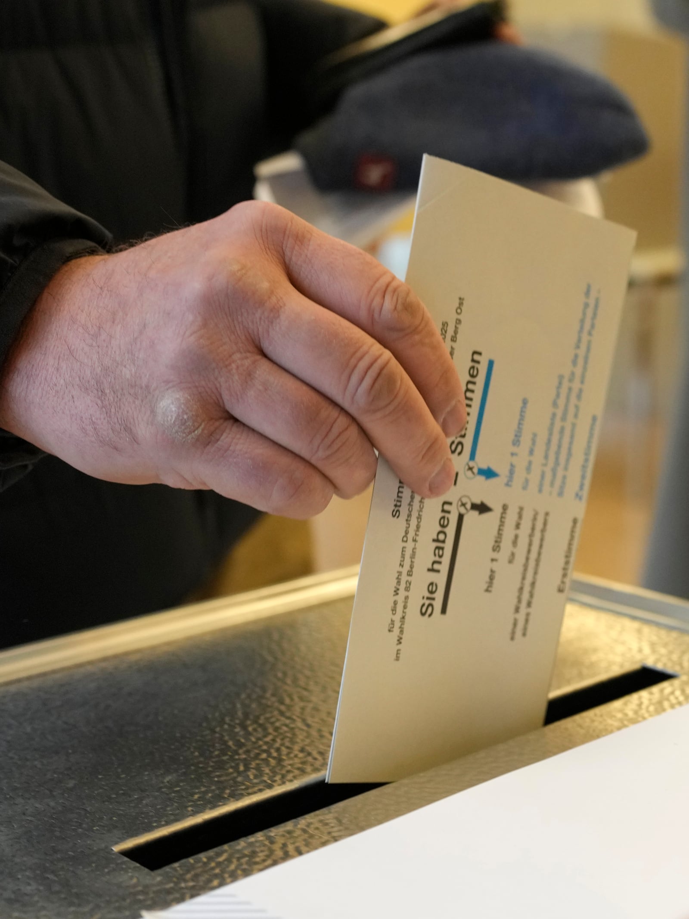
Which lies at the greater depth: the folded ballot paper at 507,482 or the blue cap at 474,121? The blue cap.
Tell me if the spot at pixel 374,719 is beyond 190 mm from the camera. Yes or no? Yes.
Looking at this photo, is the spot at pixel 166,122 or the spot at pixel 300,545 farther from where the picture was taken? The spot at pixel 300,545.
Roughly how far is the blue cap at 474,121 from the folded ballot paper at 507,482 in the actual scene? 354 mm.
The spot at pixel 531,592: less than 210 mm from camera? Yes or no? No.
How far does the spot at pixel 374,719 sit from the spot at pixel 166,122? 360 mm.
